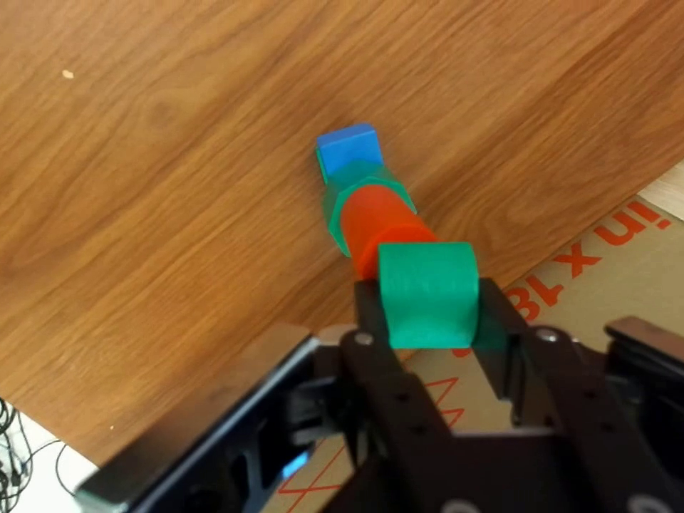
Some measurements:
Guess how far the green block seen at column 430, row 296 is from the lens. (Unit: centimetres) About 15.5 cm.
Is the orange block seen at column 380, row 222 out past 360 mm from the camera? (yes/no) No.
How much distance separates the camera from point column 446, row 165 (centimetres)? About 31.2 cm.
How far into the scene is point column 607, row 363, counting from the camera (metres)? About 0.124 m.
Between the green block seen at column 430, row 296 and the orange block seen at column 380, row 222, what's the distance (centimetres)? About 4.5 cm.
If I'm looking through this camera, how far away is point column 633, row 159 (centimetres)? About 32.0 cm.
